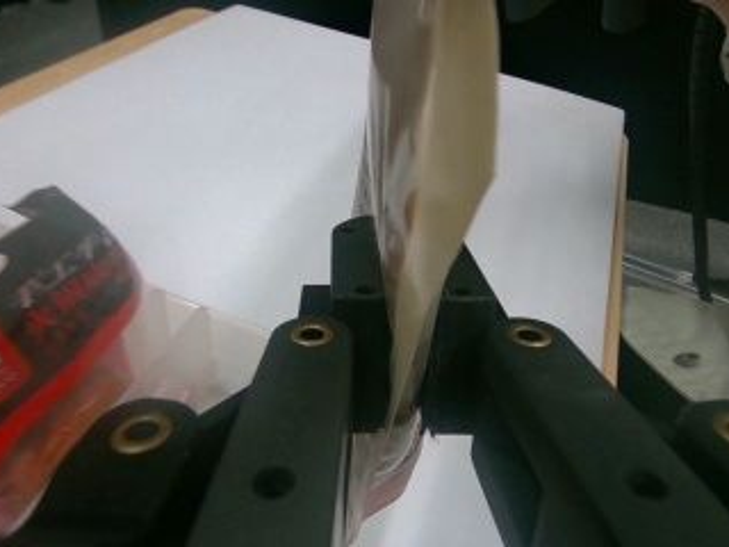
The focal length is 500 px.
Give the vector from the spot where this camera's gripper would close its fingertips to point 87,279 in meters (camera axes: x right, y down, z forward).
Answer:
(-0.100, 0.000, 0.050)

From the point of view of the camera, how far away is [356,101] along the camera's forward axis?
50.5cm

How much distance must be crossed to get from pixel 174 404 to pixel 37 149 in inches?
16.41

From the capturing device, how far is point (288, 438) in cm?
5.7

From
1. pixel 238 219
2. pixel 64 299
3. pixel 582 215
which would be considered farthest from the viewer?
pixel 582 215

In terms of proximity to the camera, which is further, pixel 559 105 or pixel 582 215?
pixel 559 105

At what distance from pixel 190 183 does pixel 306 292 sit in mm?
317

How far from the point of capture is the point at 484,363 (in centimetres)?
7.9

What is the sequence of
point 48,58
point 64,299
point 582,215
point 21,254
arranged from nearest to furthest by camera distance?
point 21,254 → point 64,299 → point 582,215 → point 48,58

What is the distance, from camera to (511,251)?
0.37 metres

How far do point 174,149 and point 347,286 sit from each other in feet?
1.22

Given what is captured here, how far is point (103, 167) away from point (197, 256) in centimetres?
12.9

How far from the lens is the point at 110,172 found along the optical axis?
378 millimetres

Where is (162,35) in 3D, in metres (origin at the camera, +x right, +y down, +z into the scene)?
(-0.242, -0.286, 0.587)

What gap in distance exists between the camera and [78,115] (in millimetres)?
430

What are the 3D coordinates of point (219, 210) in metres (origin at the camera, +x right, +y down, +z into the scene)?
(-0.106, -0.046, 0.362)

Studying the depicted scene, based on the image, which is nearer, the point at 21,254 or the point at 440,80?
the point at 440,80

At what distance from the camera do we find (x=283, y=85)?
1.675ft

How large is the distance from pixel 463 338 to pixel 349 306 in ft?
0.07

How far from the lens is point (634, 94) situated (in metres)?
0.74

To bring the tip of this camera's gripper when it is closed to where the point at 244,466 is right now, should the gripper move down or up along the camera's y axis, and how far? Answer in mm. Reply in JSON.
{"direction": "down", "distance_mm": 19}

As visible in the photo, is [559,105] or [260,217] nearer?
[260,217]

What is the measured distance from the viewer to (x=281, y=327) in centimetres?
8.1

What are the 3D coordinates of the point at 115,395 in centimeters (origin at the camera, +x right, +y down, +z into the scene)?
(-9.8, 4.8, 19.1)

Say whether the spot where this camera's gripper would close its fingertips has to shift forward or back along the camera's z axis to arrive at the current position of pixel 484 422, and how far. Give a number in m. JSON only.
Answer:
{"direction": "back", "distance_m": 0.030}

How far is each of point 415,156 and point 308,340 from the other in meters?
0.03

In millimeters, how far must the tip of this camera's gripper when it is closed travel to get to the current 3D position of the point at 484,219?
296
